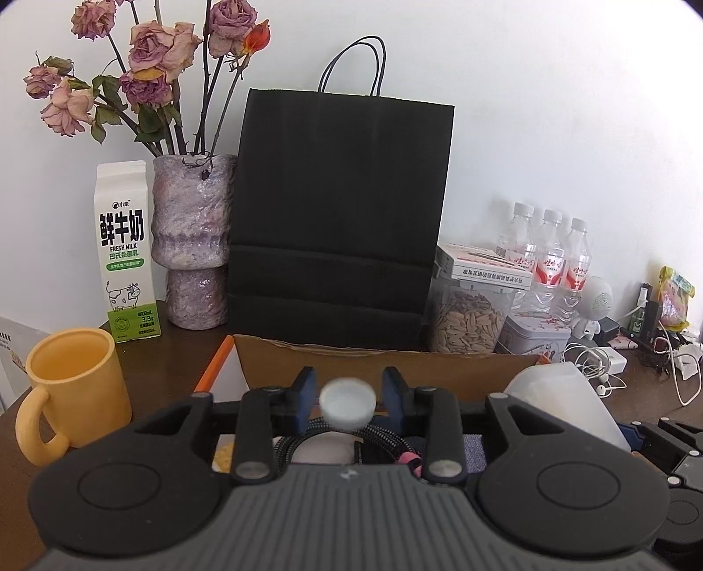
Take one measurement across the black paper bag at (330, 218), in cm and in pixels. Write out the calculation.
Physical size ≈ 24.9 cm
Opposite edges: (232, 207), (438, 230)
Apparent size = √((438 − 232)² + (230 − 207)²) = 207 px
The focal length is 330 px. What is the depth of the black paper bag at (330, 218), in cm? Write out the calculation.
Distance = focal length × physical size / apparent size = 330 × 24.9 / 207 = 39.7 cm
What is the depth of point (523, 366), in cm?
31.5
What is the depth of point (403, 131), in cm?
34.3
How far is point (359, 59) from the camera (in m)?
0.39
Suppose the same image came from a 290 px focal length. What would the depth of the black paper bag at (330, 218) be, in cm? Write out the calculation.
Distance = focal length × physical size / apparent size = 290 × 24.9 / 207 = 34.9 cm
